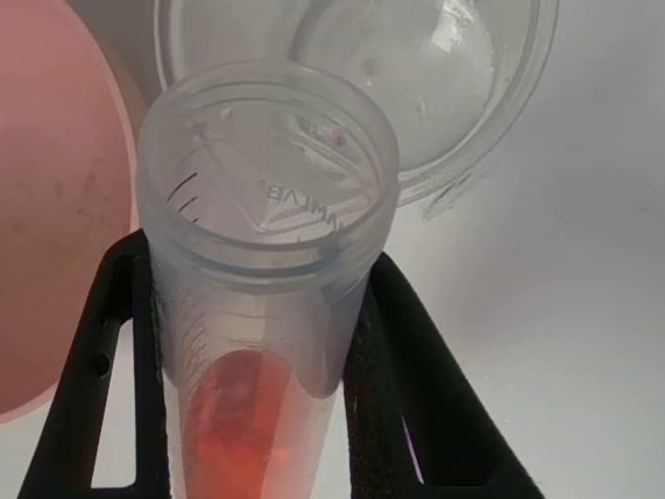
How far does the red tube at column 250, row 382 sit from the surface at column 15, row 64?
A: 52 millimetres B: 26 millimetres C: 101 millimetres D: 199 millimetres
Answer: D
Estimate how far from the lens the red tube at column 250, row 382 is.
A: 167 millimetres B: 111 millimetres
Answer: B
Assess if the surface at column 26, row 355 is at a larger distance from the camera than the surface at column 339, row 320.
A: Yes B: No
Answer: A
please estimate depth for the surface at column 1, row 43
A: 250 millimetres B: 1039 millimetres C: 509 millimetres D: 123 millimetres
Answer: A
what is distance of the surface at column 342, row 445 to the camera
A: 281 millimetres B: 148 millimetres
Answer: A
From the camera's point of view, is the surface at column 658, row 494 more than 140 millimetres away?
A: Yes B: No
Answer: A
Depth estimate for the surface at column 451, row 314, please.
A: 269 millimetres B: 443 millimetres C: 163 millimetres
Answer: A
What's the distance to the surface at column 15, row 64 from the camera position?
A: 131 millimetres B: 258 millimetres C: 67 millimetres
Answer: B
